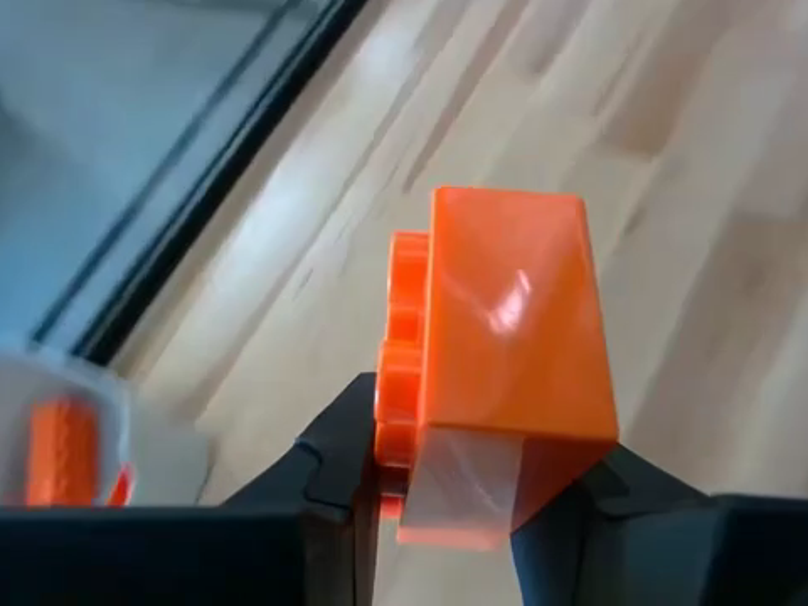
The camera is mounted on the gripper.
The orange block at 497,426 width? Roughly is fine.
29 mm.
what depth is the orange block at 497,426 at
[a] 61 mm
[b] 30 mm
a
